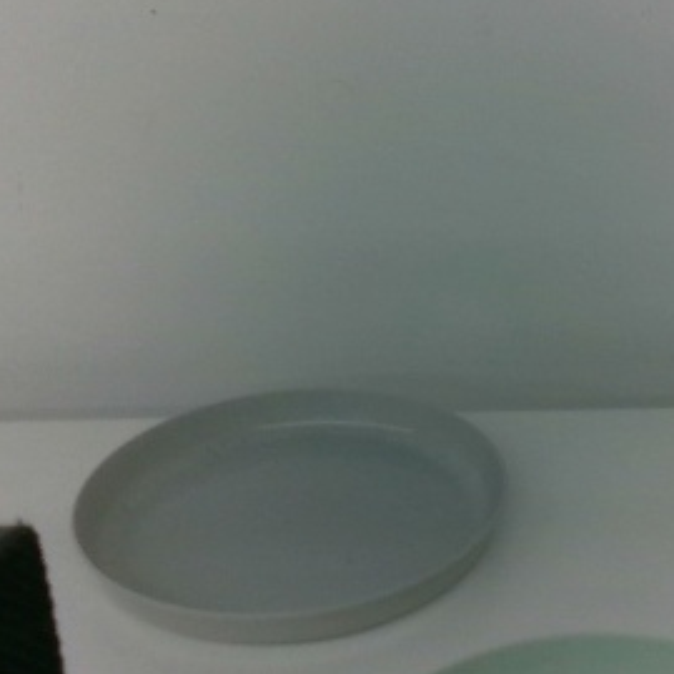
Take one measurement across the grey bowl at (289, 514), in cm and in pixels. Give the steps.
Real span ≈ 17.7 cm
Edge pixels: (73, 517), (497, 517)
Span in pixels = 497 - 73 = 424 px
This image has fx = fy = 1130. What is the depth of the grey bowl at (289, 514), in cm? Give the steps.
Depth = focal length · real span / span in pixels = 1130 · 17.7 / 424 = 47.2 cm
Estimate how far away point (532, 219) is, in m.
0.64
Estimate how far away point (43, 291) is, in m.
0.64
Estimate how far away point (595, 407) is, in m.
0.68
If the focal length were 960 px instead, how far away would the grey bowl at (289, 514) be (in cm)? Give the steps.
Depth = focal length · real span / span in pixels = 960 · 17.7 / 424 = 40.1 cm
